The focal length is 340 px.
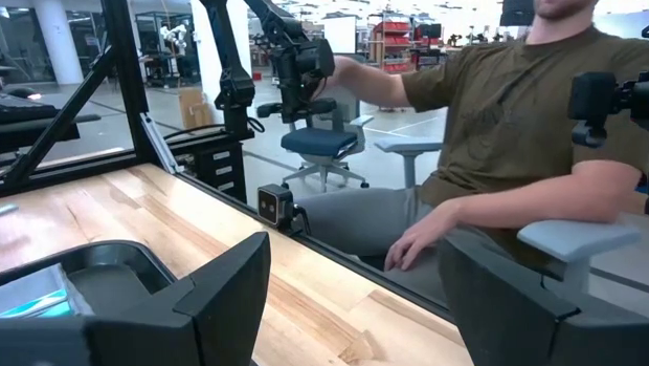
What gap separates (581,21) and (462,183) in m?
0.33

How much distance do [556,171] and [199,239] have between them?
574mm

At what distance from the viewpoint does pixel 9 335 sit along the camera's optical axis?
3.4cm

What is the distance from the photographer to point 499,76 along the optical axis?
2.100 feet

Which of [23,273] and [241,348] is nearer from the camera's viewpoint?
[241,348]

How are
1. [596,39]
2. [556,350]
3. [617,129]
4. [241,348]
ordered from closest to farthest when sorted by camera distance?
[556,350] → [241,348] → [617,129] → [596,39]

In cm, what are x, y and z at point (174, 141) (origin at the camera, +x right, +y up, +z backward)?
(-37.0, 10.3, -83.1)

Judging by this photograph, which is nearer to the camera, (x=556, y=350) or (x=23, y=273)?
(x=556, y=350)

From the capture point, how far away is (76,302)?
12.45 inches

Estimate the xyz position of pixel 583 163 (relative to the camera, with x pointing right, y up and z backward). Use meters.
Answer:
(0.389, 0.030, -0.505)

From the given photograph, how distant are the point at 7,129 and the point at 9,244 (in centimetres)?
61.4

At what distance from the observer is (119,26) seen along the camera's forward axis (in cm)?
65.3

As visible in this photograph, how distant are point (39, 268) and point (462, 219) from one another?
554 millimetres

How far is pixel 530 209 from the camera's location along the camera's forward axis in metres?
0.50

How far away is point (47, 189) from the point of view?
60.1 centimetres

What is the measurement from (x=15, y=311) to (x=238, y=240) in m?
0.22

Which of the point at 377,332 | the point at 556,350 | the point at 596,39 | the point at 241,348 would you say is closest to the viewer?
the point at 556,350

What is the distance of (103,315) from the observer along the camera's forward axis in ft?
1.03

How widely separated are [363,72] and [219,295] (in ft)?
2.34

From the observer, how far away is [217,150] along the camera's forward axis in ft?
2.87

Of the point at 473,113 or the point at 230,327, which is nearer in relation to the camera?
the point at 230,327

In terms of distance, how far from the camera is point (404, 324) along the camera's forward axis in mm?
307

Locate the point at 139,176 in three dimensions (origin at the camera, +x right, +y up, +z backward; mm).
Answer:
(-365, 12, -664)
